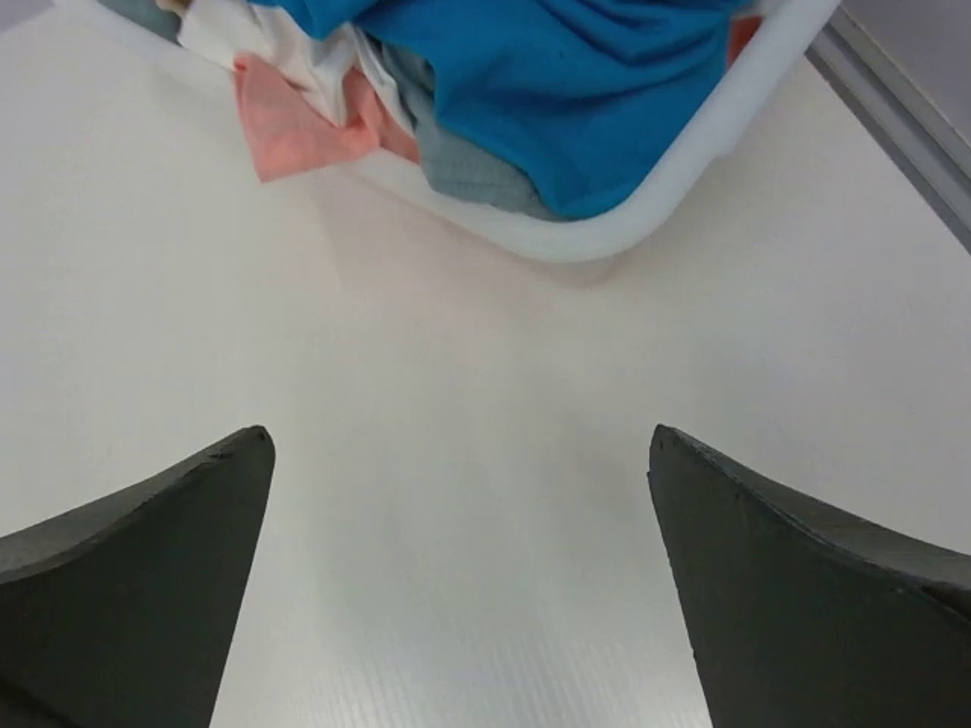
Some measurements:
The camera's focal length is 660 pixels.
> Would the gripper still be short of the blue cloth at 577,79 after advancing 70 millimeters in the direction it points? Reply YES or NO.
YES
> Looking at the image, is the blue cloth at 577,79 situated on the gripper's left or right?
Right
